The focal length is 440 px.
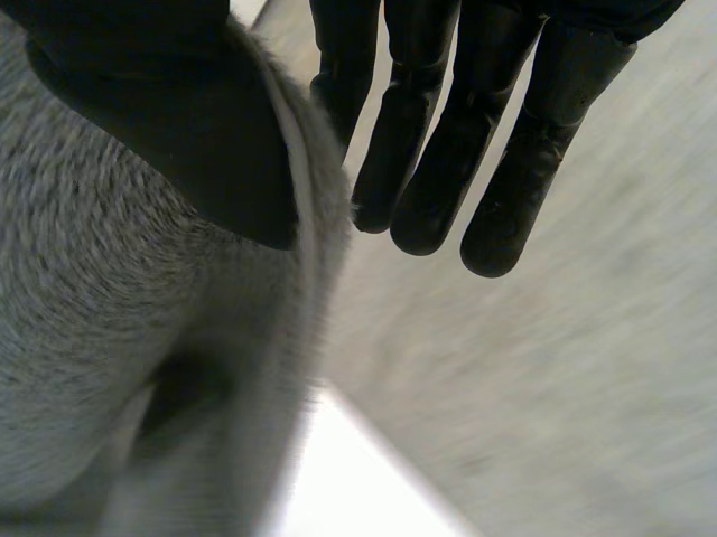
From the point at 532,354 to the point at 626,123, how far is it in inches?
11.83

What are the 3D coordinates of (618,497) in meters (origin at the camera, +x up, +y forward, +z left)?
(-0.257, 0.482, -0.292)

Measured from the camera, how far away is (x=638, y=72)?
526 millimetres

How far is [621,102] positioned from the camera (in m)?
0.531

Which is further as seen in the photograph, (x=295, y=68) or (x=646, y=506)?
(x=295, y=68)

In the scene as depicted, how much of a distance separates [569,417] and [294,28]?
77.2 cm

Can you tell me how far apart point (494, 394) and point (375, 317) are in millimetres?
194

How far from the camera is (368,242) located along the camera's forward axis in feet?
2.208

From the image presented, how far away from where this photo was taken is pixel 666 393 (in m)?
0.474

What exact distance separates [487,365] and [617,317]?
161 millimetres

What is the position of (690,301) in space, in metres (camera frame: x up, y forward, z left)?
(-0.040, 0.473, -0.364)

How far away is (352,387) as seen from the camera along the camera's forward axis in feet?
2.141

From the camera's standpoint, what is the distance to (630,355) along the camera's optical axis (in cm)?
49.4

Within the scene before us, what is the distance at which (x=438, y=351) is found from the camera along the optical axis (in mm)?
599

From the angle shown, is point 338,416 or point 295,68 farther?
point 295,68

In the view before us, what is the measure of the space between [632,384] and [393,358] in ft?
0.955

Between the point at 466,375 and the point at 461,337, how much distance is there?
5.0 centimetres

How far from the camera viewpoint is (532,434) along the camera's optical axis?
20.90 inches

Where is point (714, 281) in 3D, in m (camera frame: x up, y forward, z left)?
(-0.018, 0.466, -0.383)

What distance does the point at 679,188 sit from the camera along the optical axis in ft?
1.612

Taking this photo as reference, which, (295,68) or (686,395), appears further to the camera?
(295,68)
